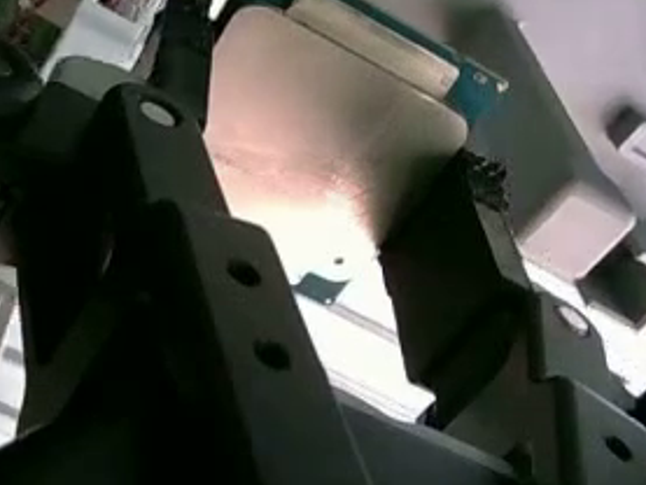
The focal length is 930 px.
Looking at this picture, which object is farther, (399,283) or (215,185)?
(399,283)

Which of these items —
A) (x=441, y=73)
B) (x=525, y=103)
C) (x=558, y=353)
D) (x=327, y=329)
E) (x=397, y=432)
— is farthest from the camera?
(x=327, y=329)

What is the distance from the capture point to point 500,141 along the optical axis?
0.32m

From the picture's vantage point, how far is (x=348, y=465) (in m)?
0.07

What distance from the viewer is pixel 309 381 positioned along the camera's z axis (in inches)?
3.09

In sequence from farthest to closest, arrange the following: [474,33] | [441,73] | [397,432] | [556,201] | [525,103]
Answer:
[474,33] > [525,103] > [556,201] > [441,73] > [397,432]

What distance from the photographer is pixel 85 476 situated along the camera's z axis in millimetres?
69

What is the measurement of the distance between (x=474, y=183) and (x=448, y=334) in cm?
2.6

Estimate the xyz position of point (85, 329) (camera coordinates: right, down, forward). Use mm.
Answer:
(-24, 9, 94)

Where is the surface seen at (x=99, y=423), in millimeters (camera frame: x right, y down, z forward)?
(-18, 15, 75)

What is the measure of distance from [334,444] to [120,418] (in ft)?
0.06

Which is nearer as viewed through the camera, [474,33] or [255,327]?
[255,327]

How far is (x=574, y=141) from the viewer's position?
29.7 centimetres

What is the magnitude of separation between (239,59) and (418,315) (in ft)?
0.15

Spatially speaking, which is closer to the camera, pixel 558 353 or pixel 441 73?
pixel 558 353

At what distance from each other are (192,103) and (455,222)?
0.05m

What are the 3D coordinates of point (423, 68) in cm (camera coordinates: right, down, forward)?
(1.5, -2.6, 14.0)

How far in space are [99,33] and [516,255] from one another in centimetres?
11.8

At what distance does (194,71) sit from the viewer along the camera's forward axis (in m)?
0.12

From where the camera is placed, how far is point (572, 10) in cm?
38.6

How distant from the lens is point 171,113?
11.1 centimetres

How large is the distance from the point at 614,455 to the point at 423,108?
0.07 metres

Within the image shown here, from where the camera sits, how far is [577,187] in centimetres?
27.0
